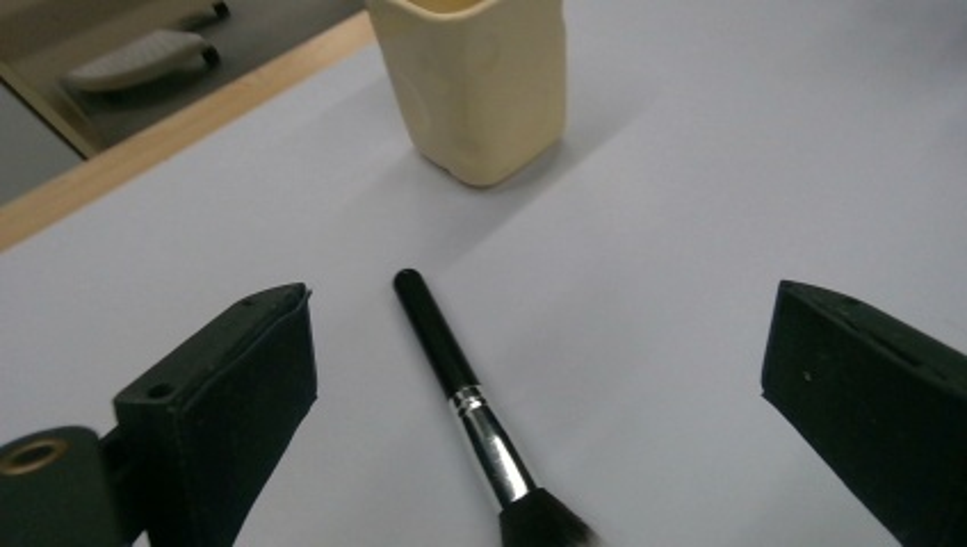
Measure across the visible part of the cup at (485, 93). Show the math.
True size ≈ 9.9 cm
Opposite edges: (395, 93), (566, 93)
Size in pixels = 566 − 395 = 171 px
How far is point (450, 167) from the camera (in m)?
0.297
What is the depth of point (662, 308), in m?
0.240
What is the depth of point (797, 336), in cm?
8.5
